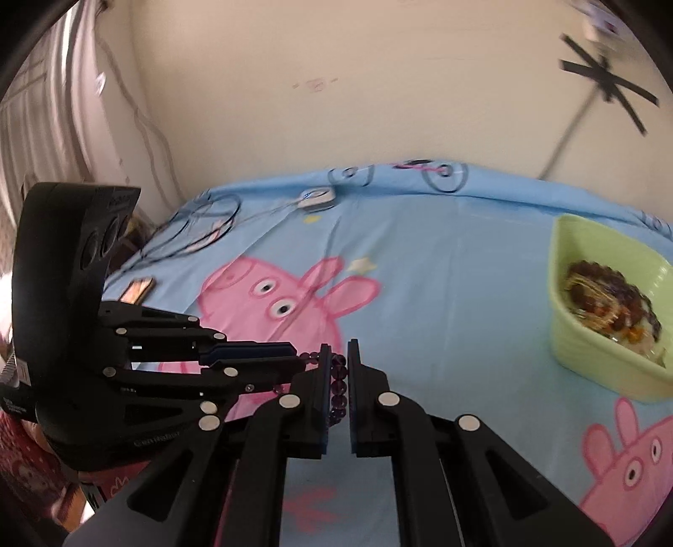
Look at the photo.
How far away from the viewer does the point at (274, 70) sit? 34.2 cm
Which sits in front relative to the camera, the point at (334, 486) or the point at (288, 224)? the point at (334, 486)
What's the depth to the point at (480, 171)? 31.9 cm
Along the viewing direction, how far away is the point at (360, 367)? 9.9 cm
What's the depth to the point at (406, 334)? 18.3 cm
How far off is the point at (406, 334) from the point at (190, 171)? 71.5 cm
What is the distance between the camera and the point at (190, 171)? 59.1 cm
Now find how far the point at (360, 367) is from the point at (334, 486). 7.9 cm
